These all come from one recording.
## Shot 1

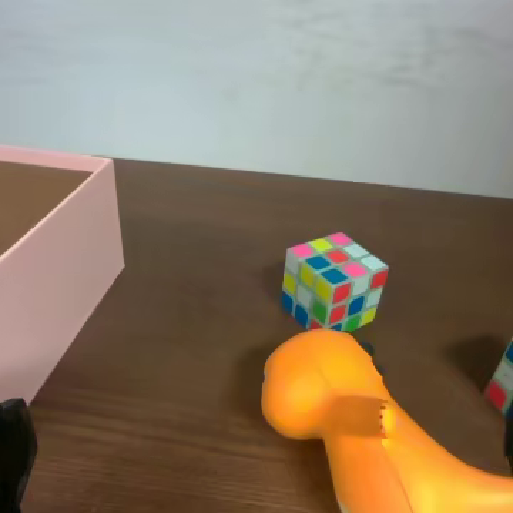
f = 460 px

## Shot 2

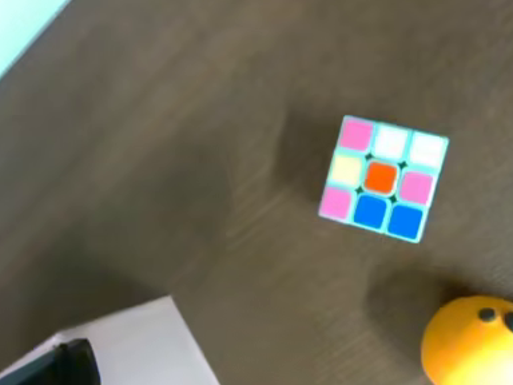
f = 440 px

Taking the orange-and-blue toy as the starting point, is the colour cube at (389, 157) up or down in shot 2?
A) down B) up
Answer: B
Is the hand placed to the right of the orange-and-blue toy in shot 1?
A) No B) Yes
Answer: A
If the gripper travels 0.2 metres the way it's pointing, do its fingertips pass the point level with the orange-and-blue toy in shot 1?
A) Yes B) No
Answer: A
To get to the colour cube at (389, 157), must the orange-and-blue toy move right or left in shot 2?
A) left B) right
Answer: A
